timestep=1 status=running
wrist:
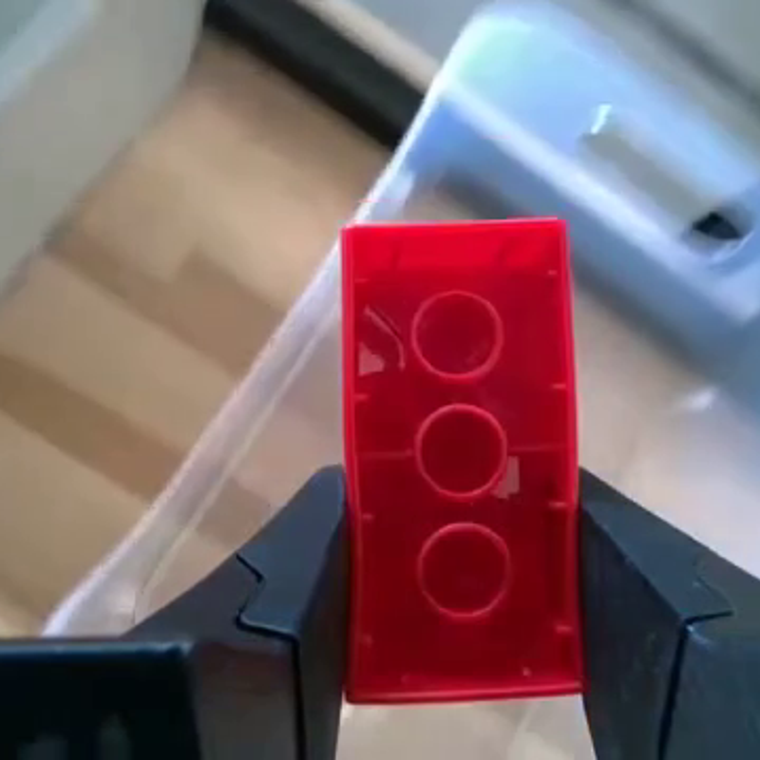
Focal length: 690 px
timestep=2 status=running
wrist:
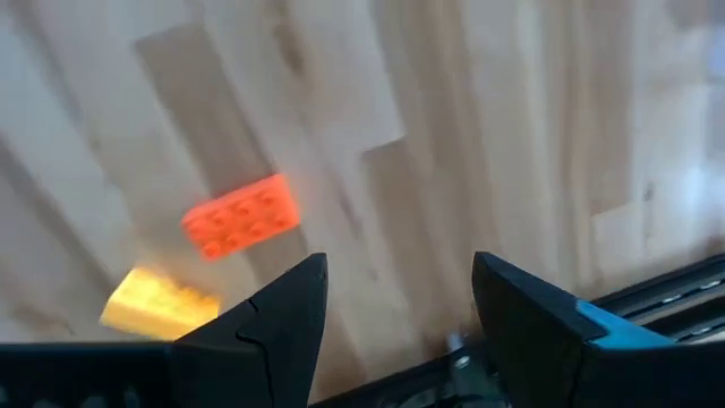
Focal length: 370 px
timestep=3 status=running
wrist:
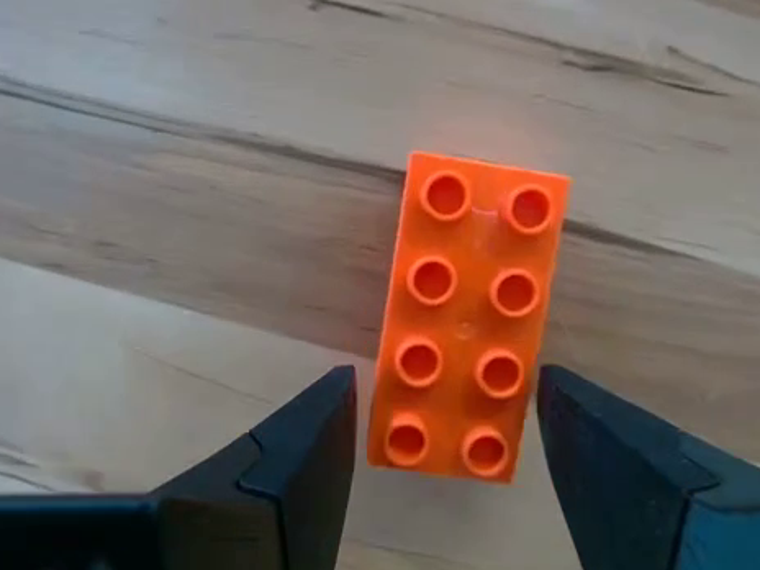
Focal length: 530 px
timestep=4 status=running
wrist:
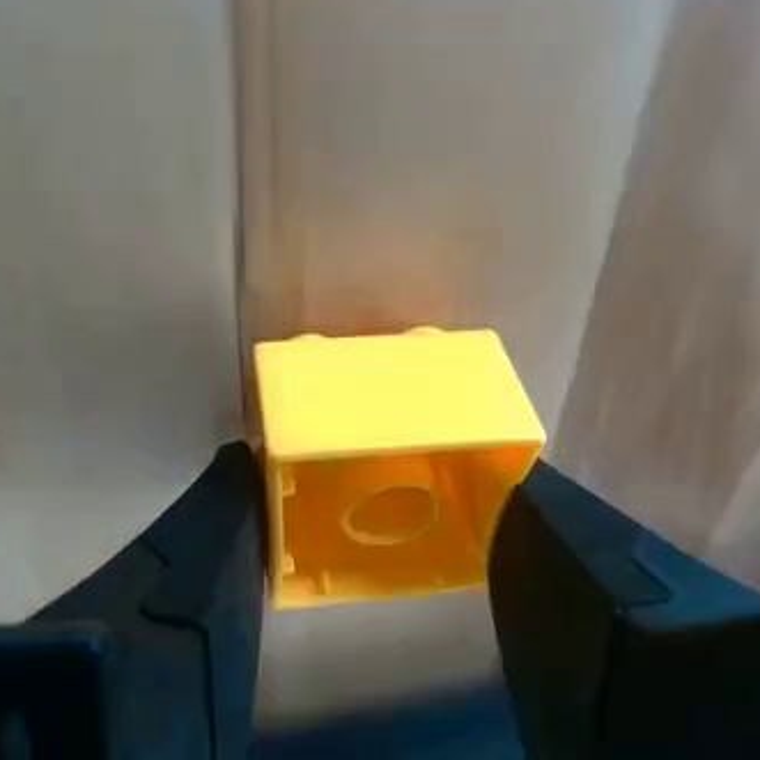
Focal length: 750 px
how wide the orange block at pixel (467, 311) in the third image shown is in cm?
3.1
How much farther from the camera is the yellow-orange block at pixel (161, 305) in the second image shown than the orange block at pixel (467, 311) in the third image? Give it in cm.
13.8
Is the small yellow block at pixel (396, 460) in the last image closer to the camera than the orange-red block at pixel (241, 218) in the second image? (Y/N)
Y.
